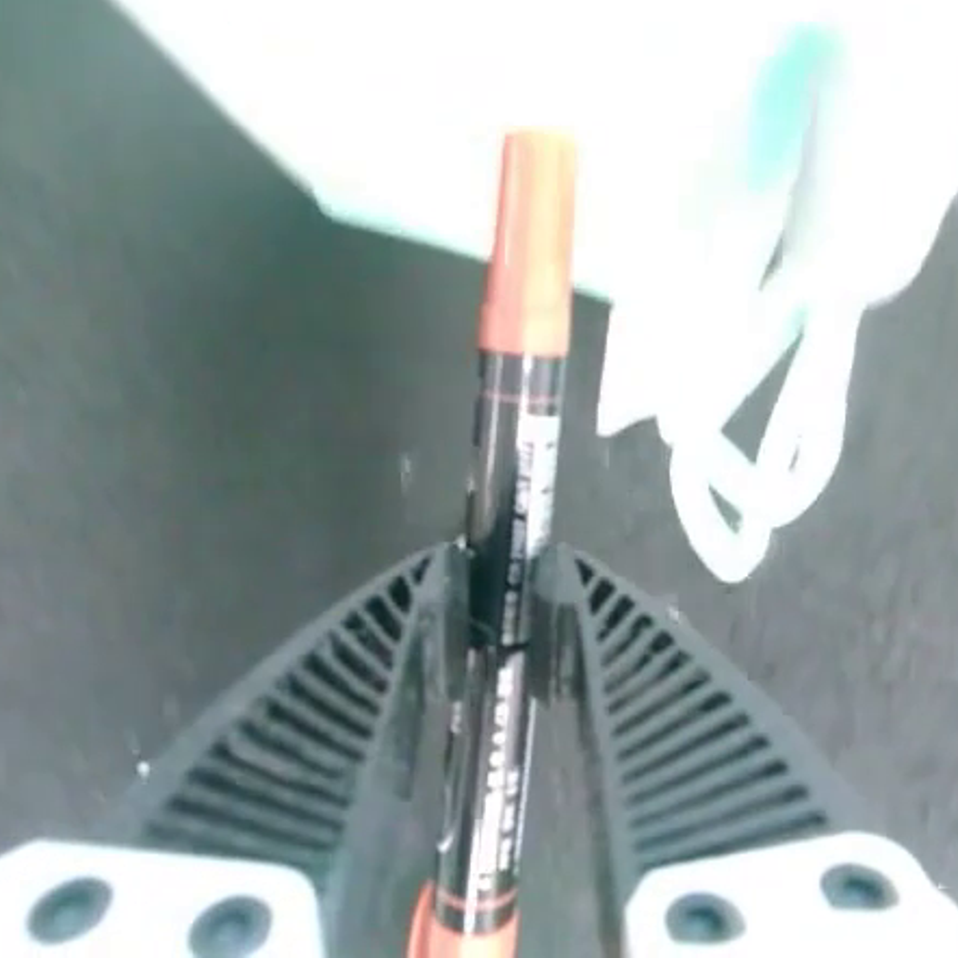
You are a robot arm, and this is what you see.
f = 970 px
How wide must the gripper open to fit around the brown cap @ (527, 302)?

Looks like 1.1 centimeters.

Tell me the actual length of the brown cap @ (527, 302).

3.2 centimeters end to end.

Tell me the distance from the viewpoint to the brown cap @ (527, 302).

Estimated at 14.0 centimeters.

